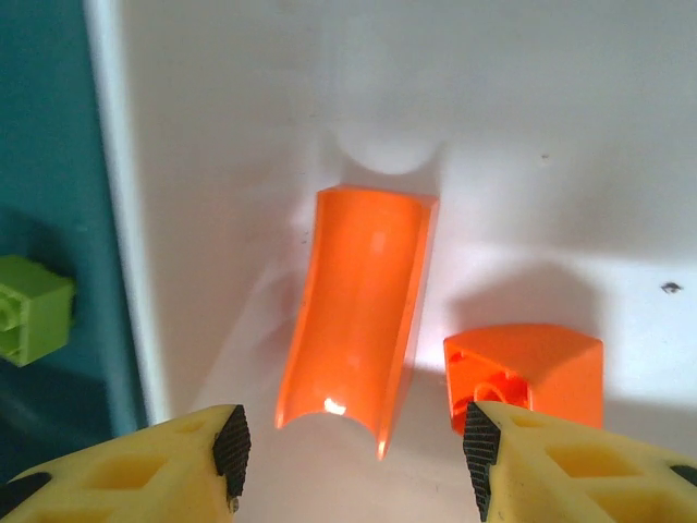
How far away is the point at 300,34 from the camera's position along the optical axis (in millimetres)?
121

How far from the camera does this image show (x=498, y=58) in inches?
4.36

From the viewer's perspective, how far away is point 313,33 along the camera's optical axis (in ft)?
0.393

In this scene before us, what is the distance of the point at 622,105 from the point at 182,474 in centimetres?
12.5

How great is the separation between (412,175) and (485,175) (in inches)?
0.81

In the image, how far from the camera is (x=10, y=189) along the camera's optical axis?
173 millimetres

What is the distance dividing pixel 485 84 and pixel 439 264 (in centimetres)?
5.2

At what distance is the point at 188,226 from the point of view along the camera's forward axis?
15.1cm

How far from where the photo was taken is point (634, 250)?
0.114 meters

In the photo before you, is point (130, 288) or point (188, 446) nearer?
point (188, 446)

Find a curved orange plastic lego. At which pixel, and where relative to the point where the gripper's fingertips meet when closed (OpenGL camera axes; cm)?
[358, 316], offset (0.1, 2.0, -2.5)

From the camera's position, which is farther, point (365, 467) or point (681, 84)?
point (365, 467)

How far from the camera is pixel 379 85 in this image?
4.76 inches

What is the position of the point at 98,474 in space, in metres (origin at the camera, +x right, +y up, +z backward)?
(-0.039, -0.033, -0.064)

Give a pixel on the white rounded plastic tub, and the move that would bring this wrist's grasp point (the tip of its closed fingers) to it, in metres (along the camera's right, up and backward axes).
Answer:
[523,131], offset (0.045, 0.071, -0.021)

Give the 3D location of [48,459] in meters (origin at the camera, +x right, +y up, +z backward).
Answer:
(-0.143, -0.093, -0.198)

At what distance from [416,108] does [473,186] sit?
27mm

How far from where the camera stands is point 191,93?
0.137 meters

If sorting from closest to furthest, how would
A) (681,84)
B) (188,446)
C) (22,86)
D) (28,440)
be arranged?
(188,446)
(681,84)
(22,86)
(28,440)
